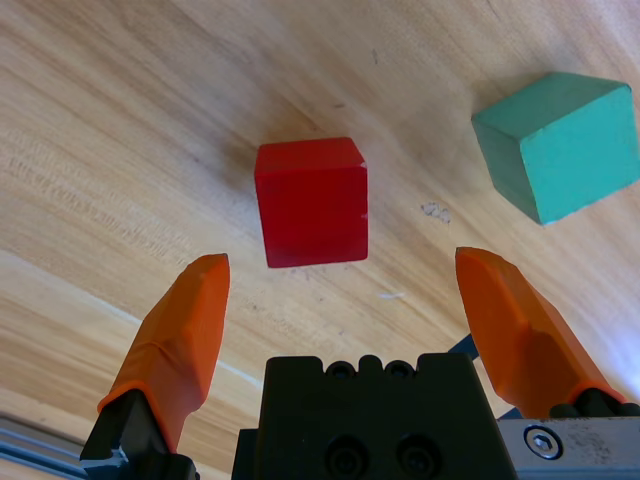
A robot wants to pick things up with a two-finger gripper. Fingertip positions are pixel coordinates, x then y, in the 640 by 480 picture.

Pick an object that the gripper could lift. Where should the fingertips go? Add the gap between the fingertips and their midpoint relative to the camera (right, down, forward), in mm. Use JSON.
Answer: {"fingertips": [[239, 194], [379, 185]], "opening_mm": 62, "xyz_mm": [-4, -23, 172]}

